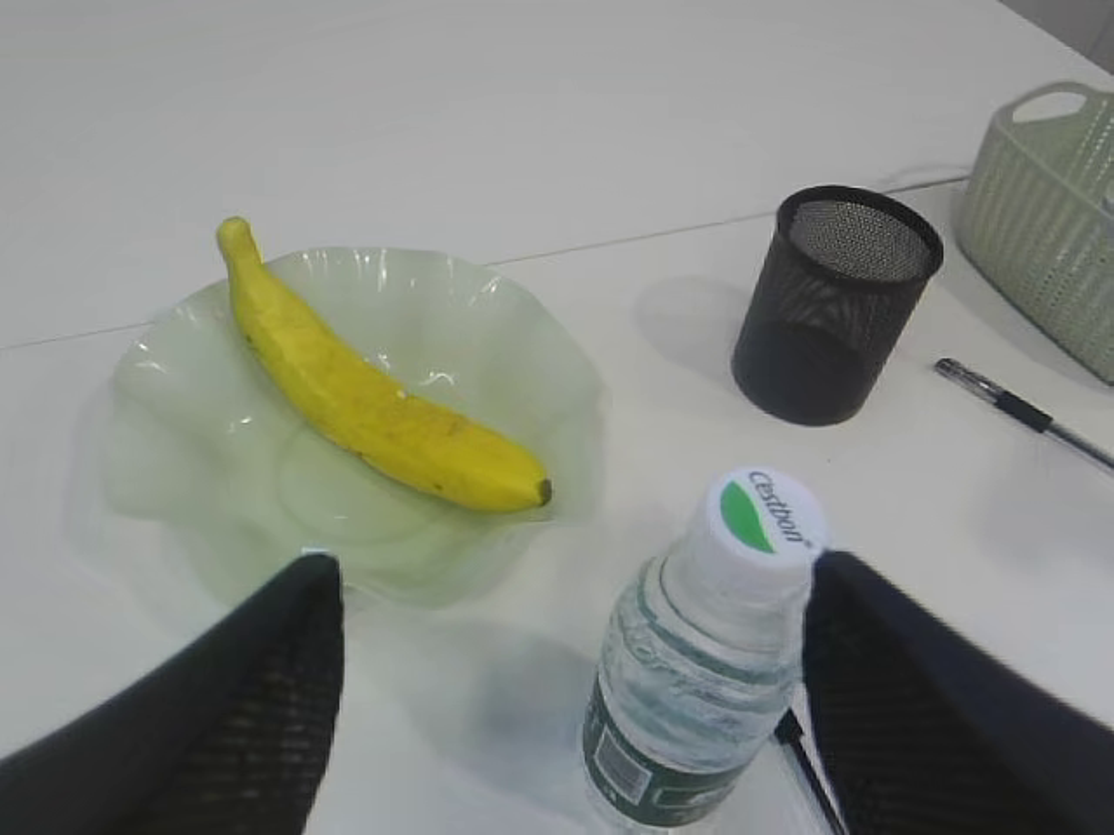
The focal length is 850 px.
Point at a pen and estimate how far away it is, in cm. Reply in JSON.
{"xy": [958, 373], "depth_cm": 51.5}
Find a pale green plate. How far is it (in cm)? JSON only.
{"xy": [214, 460], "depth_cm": 40.8}
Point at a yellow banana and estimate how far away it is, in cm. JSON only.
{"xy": [423, 444], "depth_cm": 39.3}
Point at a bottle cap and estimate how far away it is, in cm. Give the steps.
Position in the image: (759, 529)
Edges: (731, 593), (786, 476)
Apparent span = sqrt((786 - 731)^2 + (593 - 476)^2) = 129 px
Real span: about 3.3 cm
Depth = focal length * real span / apparent span = 850 * 3.3 / 129 = 21.7 cm
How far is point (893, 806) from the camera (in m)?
0.093
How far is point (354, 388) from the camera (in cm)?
41.9
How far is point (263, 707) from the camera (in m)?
0.092
